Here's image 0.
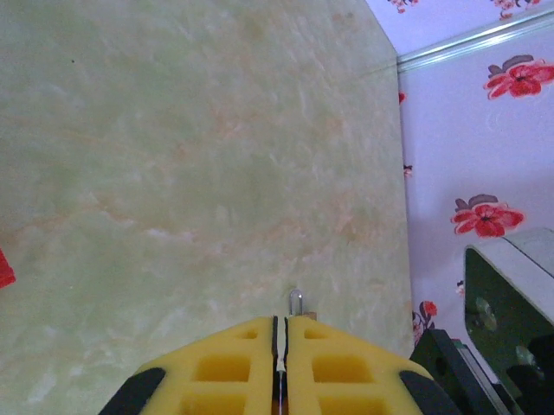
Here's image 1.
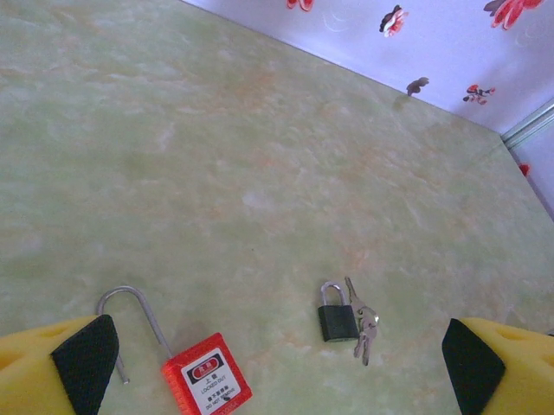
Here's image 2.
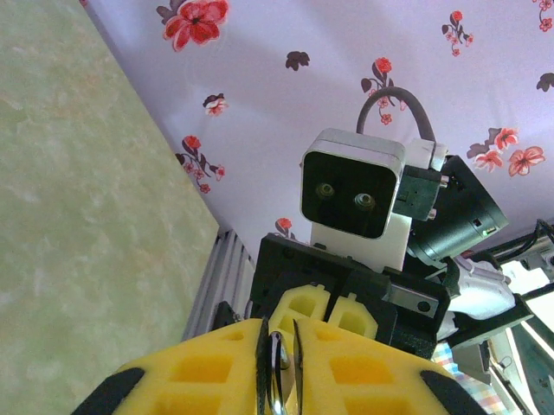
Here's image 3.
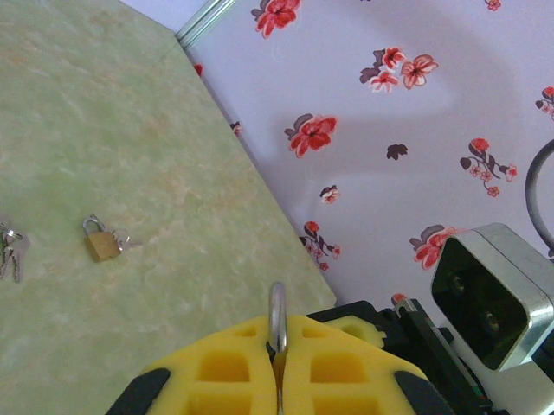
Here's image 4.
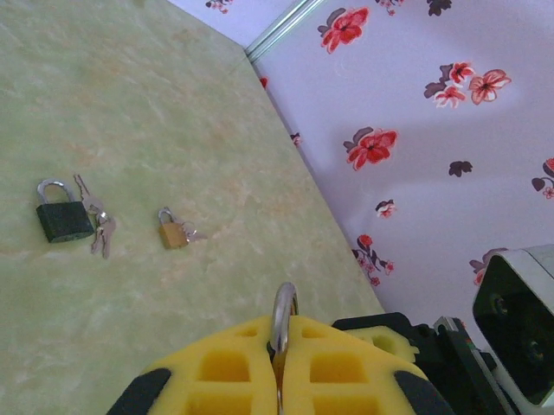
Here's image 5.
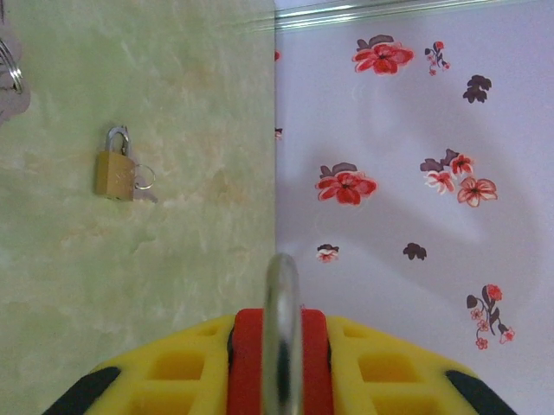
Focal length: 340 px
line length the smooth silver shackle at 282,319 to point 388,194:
64.5 centimeters.
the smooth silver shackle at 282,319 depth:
6.1 centimeters.
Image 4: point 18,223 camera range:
23.6 centimeters.
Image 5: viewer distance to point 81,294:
17.4 centimeters.
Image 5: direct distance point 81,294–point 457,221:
64.2 centimeters.
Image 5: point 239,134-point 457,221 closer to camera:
Point 239,134.
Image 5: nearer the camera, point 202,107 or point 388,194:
Point 202,107.
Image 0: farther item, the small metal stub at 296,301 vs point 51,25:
The small metal stub at 296,301.
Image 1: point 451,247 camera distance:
43.5 centimeters.
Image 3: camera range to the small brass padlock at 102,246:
30.4 centimeters.
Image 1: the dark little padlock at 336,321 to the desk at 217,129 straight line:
22.0 centimeters.
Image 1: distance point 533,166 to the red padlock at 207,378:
82.2 centimeters.
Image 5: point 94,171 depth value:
18.5 centimeters.
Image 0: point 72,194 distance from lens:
17.2 centimeters.
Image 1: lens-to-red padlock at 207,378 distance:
20.5 centimeters.
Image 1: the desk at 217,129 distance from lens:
35.3 centimeters.
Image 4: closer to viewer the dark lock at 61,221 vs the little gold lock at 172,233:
The dark lock.
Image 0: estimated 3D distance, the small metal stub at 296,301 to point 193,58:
23.0 centimeters.
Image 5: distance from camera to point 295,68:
72.7 centimeters.
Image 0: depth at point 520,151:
63.2 centimeters.
